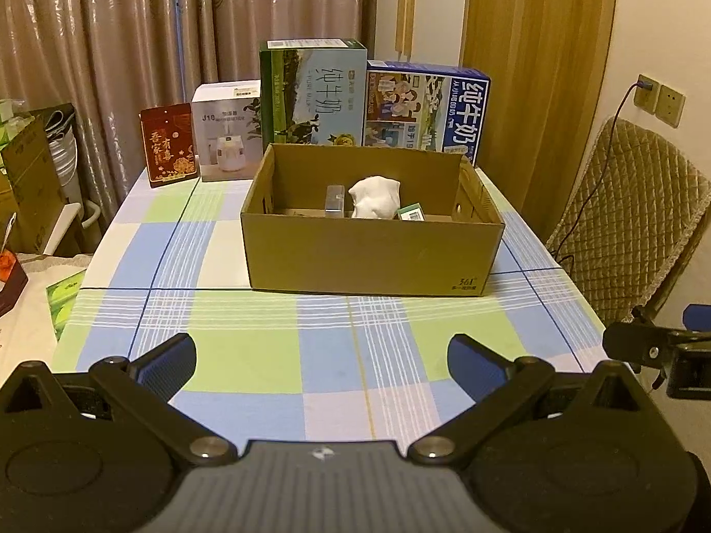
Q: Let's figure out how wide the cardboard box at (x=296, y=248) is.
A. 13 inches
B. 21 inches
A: A. 13 inches
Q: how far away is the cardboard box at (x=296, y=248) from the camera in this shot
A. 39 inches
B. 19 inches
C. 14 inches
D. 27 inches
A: B. 19 inches
